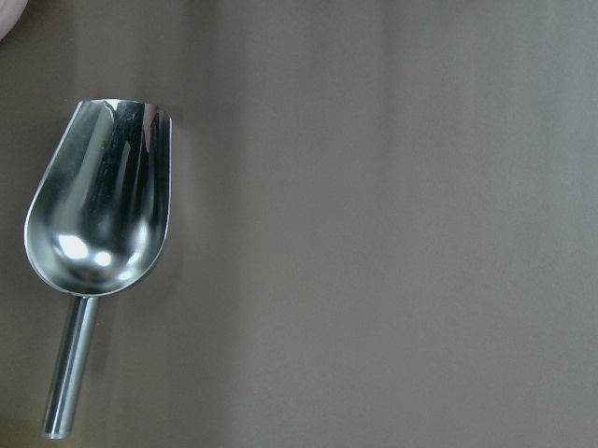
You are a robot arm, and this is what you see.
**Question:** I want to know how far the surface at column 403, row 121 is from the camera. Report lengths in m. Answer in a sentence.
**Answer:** The range from the camera to the surface at column 403, row 121 is 0.325 m.

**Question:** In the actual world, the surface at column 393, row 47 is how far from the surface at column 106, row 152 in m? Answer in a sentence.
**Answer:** The Euclidean distance from the surface at column 393, row 47 to the surface at column 106, row 152 measures 0.224 m.

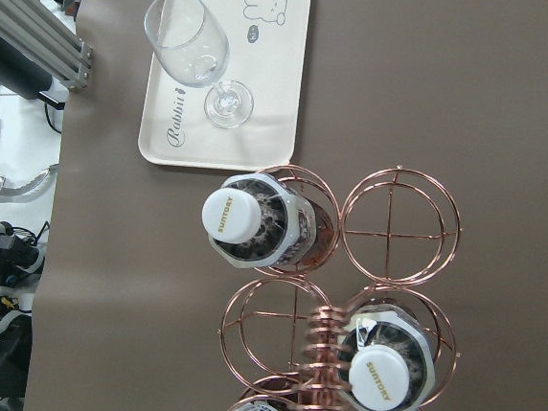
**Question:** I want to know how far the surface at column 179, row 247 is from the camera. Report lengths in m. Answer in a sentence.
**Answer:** The range from the camera to the surface at column 179, row 247 is 0.600 m.

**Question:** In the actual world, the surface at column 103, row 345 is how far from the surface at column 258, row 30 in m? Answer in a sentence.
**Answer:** The Euclidean distance from the surface at column 103, row 345 to the surface at column 258, row 30 measures 0.483 m.

